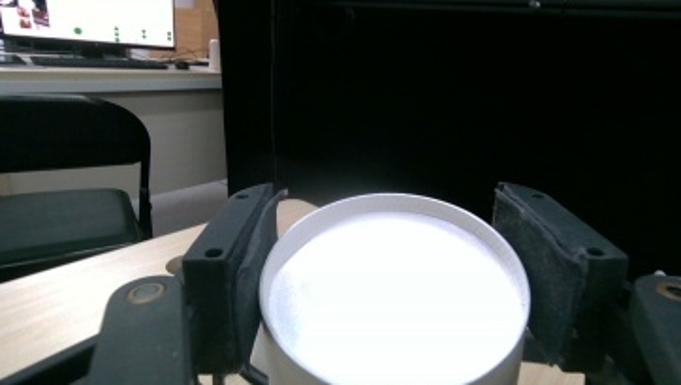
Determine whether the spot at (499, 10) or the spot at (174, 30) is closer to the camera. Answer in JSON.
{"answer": "spot at (499, 10)"}
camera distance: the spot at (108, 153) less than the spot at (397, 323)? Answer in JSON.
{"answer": false}
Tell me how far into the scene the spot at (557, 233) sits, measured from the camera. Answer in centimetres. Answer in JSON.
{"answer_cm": 7.7}
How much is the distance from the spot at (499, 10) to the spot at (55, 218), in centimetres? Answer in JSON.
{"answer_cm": 125.6}
